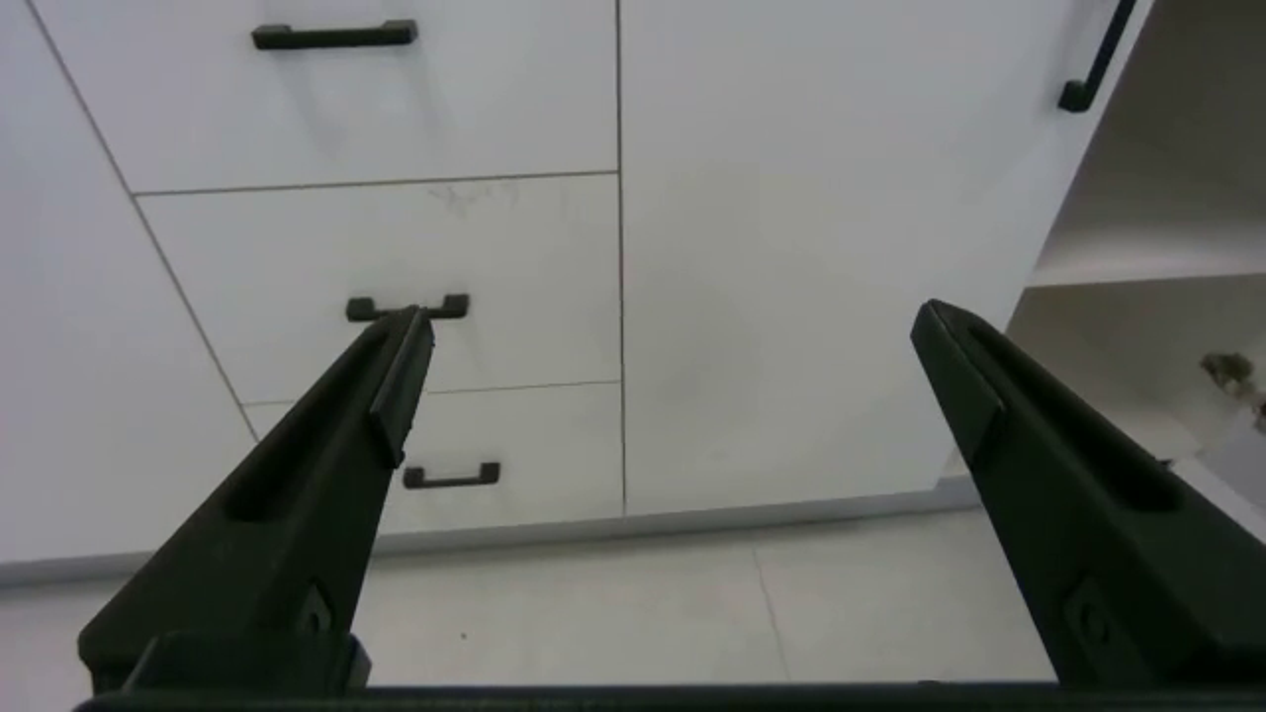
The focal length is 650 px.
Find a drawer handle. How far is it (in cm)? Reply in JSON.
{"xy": [273, 38], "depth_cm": 42.7}
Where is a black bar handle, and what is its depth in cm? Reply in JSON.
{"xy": [1079, 95], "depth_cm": 49.4}
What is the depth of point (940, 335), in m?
0.120
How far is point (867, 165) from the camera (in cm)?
53.1
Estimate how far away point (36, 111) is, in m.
0.465
